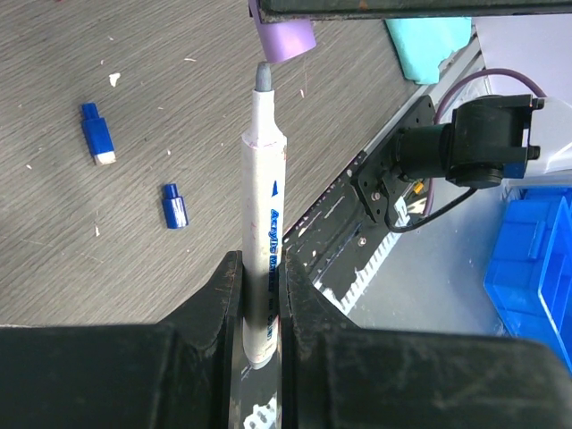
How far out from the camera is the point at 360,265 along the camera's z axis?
448 mm

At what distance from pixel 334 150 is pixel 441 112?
0.226 meters

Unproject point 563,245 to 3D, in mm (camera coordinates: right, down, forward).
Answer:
(528, 59, 763)

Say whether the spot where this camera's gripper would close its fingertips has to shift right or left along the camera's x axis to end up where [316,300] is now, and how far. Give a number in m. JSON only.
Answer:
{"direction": "right", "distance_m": 0.019}

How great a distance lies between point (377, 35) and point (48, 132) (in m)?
0.383

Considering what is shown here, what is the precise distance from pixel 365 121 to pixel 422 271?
8.97 inches

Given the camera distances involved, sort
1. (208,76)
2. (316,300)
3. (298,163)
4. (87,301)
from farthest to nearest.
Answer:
1. (298,163)
2. (208,76)
3. (87,301)
4. (316,300)

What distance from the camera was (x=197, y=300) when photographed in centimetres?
9.3

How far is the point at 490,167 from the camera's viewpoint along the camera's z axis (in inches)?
15.29

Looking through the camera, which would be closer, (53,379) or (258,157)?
(53,379)

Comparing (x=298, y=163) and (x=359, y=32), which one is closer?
(x=298, y=163)

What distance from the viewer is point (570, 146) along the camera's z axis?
354mm

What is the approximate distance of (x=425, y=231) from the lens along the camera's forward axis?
546 mm

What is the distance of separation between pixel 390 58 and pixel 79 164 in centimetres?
38.9

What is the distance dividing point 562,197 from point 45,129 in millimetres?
758

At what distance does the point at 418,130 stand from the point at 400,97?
2.54 inches

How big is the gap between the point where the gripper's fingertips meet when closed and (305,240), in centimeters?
24.4

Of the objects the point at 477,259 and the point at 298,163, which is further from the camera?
the point at 477,259

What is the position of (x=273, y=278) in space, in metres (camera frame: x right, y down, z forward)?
(-0.004, 0.020, 0.120)

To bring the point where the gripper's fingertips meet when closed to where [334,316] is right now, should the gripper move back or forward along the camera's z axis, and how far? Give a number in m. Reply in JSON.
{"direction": "back", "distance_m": 0.064}

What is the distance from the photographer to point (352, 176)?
43.7 centimetres

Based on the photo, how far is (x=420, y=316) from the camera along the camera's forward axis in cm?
54.4

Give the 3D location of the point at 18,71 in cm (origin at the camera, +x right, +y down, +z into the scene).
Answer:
(-16.1, -8.6, 22.2)

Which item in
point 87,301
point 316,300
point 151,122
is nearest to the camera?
point 316,300

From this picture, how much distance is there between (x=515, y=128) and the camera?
0.376 m

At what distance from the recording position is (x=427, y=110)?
0.528m

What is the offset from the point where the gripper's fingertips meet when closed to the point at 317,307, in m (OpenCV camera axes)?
(0.019, 0.003, -0.058)
